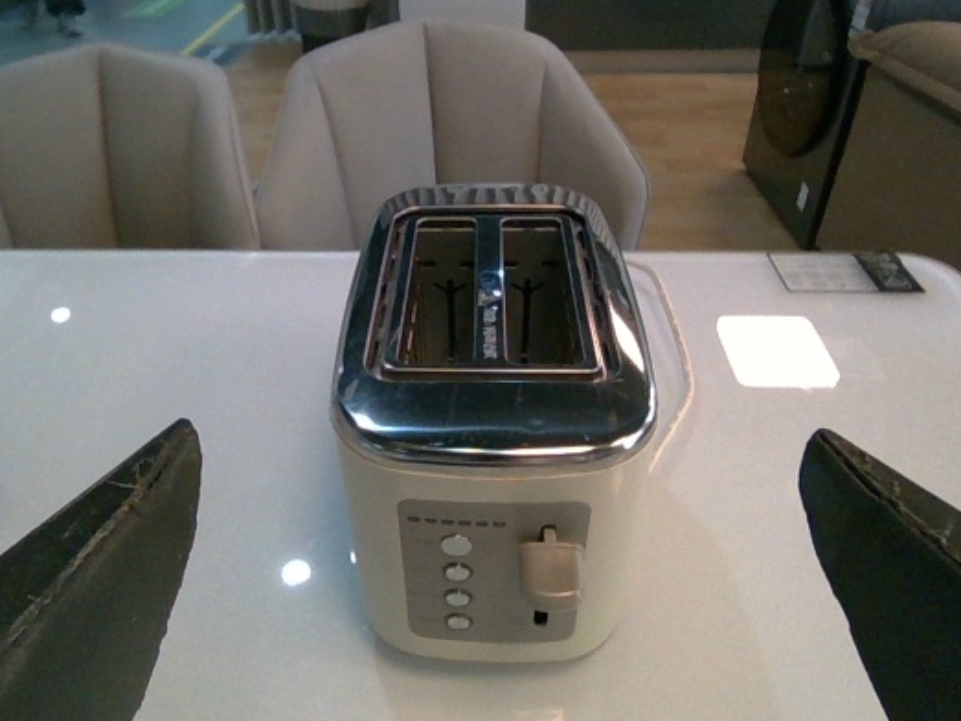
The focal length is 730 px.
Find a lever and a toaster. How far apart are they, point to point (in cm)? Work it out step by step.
Lever: pixel (552, 563), depth ≈ 32.8 cm
Toaster: pixel (495, 389), depth ≈ 32.7 cm
Gap in the image plane ≈ 8.3 cm
Depth gap = 32.8 − 32.7 = 0.1 cm
Distance = √(gap in the image plane² + depth gap²) = √(8.3² + 0.1²) = 8.3 cm
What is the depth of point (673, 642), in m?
0.420
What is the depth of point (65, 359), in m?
0.664
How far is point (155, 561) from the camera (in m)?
0.086
